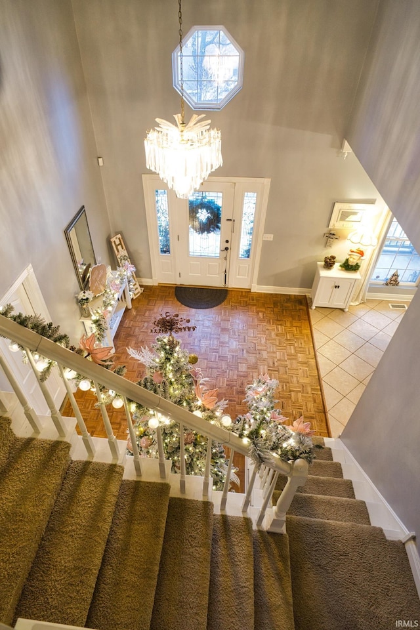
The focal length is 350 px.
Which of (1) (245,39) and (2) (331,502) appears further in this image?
(1) (245,39)

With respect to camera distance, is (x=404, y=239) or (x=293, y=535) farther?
(x=404, y=239)

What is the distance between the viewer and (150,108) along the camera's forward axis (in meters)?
4.89

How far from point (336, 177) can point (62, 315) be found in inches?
172

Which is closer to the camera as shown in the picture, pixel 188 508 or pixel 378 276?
pixel 188 508

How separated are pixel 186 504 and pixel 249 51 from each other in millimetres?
5001

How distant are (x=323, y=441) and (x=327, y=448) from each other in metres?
0.08

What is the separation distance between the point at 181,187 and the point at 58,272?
1.86 m

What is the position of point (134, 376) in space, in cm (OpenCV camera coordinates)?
(-106, 86, 495)

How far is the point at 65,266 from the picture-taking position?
436 centimetres

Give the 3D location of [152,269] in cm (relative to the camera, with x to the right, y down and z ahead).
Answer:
(-107, -85, 658)

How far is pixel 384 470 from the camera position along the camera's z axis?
2.92 metres

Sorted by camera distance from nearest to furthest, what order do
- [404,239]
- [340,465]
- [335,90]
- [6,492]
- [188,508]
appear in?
[6,492]
[188,508]
[340,465]
[335,90]
[404,239]

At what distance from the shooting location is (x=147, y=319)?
5.98m

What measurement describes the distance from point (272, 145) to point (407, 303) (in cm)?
382

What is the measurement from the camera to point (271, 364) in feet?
17.4

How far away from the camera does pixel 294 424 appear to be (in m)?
2.89

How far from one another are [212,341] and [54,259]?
2622mm

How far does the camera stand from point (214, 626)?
1.78 metres

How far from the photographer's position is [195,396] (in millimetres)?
2967

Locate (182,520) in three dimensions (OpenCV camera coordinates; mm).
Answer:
(-156, 1178, 2023)

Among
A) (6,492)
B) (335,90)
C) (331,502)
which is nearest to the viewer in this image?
(6,492)

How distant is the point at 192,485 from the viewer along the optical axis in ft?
7.07
